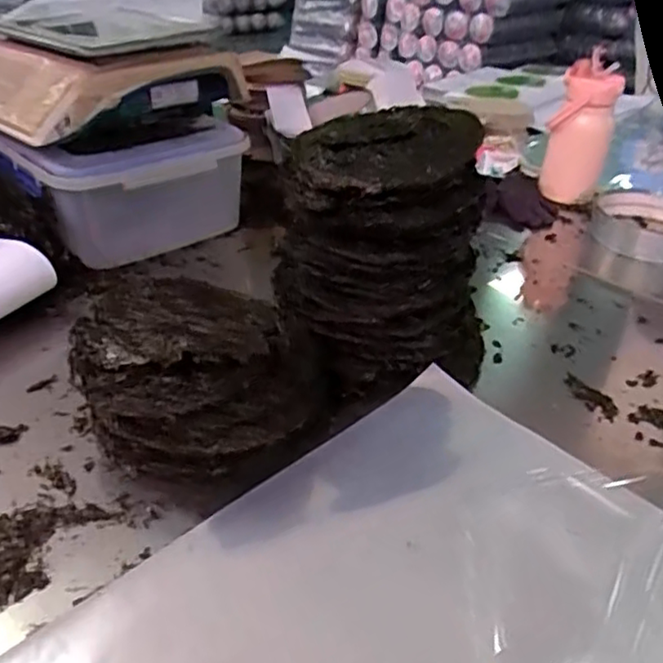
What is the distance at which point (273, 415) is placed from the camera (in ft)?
1.832

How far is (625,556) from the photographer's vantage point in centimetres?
51.1

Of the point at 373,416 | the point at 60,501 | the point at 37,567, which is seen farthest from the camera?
the point at 373,416

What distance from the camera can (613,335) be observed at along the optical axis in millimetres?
796

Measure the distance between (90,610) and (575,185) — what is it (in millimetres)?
993

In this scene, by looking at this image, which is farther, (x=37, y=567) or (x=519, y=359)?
(x=519, y=359)

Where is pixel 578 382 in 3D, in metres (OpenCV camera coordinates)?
(0.274, 0.057, 0.719)

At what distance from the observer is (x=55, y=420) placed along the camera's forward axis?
0.640m

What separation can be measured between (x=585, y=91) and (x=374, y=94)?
1.224ft

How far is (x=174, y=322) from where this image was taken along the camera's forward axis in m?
0.611

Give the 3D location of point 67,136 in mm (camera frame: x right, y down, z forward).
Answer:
(-329, -243, 809)

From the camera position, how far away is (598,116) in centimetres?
105.1

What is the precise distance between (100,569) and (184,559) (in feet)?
0.207

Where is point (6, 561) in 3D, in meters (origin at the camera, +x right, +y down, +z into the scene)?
(-0.252, 0.179, 0.505)

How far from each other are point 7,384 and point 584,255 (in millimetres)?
826

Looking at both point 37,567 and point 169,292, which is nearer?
point 37,567

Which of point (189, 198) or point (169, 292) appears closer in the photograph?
point (169, 292)

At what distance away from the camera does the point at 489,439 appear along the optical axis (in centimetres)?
62.5

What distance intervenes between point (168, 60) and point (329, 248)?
0.411 meters

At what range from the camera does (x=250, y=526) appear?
540 millimetres

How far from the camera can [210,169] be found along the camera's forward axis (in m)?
0.891

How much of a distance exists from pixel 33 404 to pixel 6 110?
0.435 metres

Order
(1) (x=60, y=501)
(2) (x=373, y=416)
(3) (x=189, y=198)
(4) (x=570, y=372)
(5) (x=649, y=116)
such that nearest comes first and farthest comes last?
(1) (x=60, y=501)
(2) (x=373, y=416)
(4) (x=570, y=372)
(3) (x=189, y=198)
(5) (x=649, y=116)
